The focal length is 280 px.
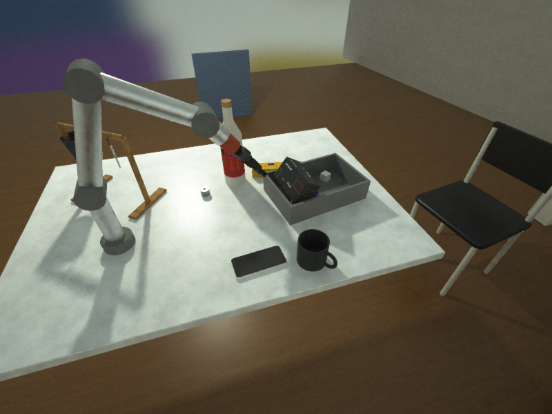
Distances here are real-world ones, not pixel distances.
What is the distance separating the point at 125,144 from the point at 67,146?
220 millimetres

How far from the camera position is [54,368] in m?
1.396

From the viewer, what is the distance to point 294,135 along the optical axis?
4.371 feet

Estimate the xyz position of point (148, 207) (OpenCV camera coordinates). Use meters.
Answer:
(-0.424, 0.001, 0.945)

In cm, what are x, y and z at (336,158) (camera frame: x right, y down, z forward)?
(22.6, -18.2, 106.3)

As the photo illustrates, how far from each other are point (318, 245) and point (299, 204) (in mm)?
136

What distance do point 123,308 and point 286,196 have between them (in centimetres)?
58.2

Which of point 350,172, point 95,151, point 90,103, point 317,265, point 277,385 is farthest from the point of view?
point 277,385

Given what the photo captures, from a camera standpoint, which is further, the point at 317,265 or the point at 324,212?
the point at 324,212

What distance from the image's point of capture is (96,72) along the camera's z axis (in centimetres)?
54.2

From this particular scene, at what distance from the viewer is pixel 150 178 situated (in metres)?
1.078

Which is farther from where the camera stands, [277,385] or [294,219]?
[277,385]

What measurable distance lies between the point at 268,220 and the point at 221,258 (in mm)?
197

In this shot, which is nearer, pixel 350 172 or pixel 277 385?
pixel 350 172

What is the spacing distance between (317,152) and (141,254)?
792mm

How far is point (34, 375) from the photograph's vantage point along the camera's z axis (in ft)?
4.497

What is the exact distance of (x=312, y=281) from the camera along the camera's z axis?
0.736m

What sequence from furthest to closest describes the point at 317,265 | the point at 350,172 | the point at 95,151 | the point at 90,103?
the point at 350,172 → the point at 317,265 → the point at 95,151 → the point at 90,103

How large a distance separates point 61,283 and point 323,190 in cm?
82.2

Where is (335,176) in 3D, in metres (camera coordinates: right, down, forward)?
(0.227, -0.114, 1.077)

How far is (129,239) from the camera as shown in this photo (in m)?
0.802

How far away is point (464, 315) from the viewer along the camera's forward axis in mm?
1594

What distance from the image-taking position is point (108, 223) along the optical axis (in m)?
0.746
